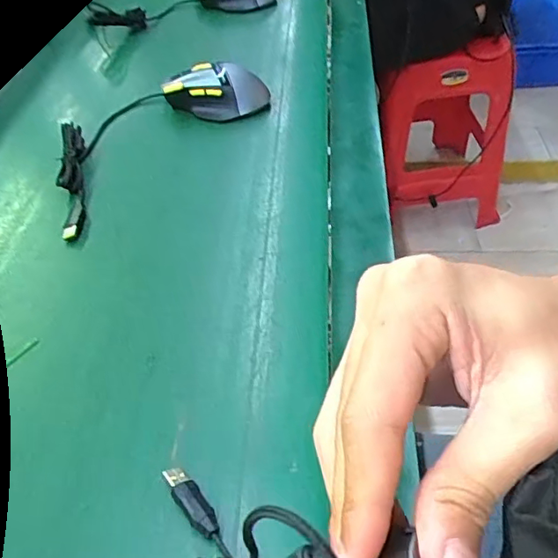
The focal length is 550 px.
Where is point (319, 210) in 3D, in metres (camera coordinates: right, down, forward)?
(0.037, -0.062, 0.500)

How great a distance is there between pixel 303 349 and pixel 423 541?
0.249 metres

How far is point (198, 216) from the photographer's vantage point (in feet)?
1.615

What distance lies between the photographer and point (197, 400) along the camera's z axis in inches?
14.25

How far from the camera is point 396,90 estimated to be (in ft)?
3.934

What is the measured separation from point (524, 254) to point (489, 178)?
8.73 inches

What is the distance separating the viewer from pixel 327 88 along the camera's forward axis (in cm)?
63.1

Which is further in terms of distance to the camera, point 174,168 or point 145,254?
point 174,168

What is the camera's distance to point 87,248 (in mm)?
471

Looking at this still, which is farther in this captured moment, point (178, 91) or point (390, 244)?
point (178, 91)

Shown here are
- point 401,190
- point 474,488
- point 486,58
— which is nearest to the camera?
point 474,488

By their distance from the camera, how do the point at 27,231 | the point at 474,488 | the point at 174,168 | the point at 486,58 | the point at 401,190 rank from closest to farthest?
the point at 474,488
the point at 27,231
the point at 174,168
the point at 486,58
the point at 401,190

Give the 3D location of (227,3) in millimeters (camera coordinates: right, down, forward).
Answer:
(-72, -387, 772)

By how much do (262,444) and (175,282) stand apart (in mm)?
158

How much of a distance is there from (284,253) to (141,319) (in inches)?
5.01

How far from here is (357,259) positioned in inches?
17.43

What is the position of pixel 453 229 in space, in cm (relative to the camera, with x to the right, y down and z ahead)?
(46.7, -13.3, 147.3)

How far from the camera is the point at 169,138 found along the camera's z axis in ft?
1.915

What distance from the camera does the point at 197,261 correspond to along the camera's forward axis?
45.4cm

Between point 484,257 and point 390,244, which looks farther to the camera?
point 484,257

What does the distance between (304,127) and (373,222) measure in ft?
0.546

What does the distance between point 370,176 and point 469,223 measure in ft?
3.466

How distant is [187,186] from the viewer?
516 millimetres
